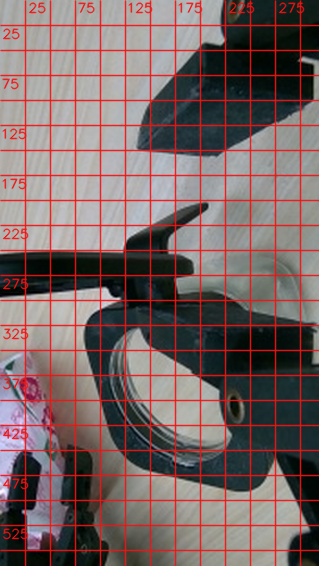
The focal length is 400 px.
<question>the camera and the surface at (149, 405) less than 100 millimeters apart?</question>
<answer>No.</answer>
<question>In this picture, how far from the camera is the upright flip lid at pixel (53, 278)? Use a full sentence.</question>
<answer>The upright flip lid at pixel (53, 278) sits 60 millimeters from the camera.</answer>
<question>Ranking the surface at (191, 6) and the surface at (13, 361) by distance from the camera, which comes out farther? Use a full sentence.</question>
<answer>Depth comparison of the surface at (191, 6) and the surface at (13, 361): the farther is the surface at (13, 361).</answer>
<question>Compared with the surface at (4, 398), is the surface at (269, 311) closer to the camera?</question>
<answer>Yes.</answer>
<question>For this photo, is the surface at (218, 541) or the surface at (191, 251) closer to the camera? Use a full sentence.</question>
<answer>Between the surface at (191, 251) and the surface at (218, 541), the nearer to the camera turns out to be the surface at (191, 251).</answer>
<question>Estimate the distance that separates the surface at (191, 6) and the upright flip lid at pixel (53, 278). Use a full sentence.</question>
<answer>The distance of the surface at (191, 6) from the upright flip lid at pixel (53, 278) is about 191 millimeters.</answer>
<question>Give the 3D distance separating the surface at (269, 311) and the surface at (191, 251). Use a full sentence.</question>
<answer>The real-world distance between the surface at (269, 311) and the surface at (191, 251) is approximately 54 millimeters.</answer>
